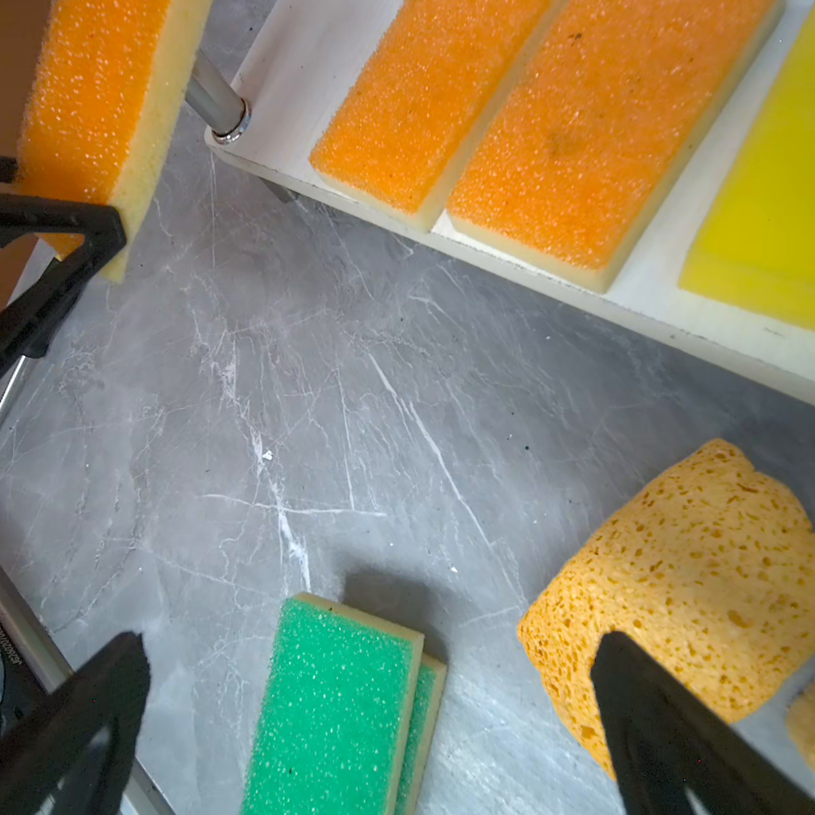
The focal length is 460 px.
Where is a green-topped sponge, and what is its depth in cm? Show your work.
Pixel: (343, 672)
Edges: (262, 702), (409, 729)
Apparent size = √((409 − 262)² + (729 − 702)²) = 149 px
Physical size ≈ 7.0 cm
Distance = focal length × physical size / apparent size = 460 × 7.0 / 149 = 21.6 cm
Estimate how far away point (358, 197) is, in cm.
22.3
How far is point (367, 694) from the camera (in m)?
0.198
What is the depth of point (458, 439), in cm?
24.9
